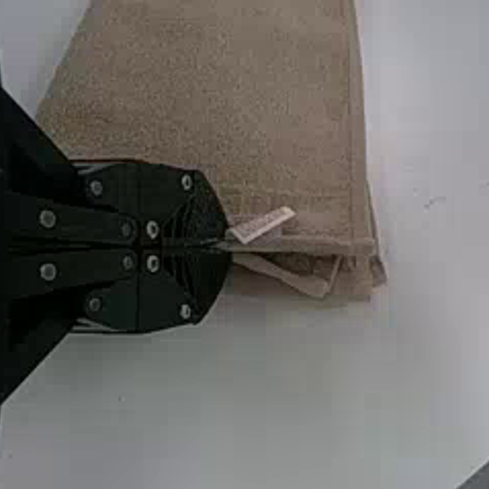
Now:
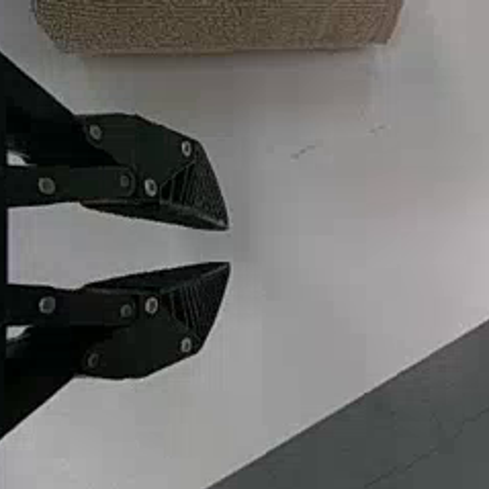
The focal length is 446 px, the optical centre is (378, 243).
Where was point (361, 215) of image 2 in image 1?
out of view
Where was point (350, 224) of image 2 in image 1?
[483, 259]
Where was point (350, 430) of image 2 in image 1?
out of view
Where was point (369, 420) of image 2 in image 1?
out of view
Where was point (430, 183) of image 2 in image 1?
out of view
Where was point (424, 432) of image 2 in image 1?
out of view
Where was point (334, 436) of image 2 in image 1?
out of view
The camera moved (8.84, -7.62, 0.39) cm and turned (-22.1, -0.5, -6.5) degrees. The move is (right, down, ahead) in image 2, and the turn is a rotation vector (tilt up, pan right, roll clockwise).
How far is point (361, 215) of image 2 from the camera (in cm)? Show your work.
Match in image 1: out of view, so can't triangulate
Estimated depth ≈ 26.0 cm
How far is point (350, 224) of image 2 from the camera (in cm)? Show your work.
Match in image 1: (483, 259)
Lens distortion: small
Corrected for the turn = (483, 259) rotated by (22.1, 0.5, 6.5) degrees = (501, 94)
Parallax in x = 501 - 350 = 151 px
Pixels from centre = 501 - 378 = 123 px
Depth = (focal length * move right - pixels from centre * move ahead) / parallax = (446 * 8.84 - 123 * 0.39) / 151 = (3942.64 - 47.97) / 151 = 3894.67 / 151 = 25.8 cm
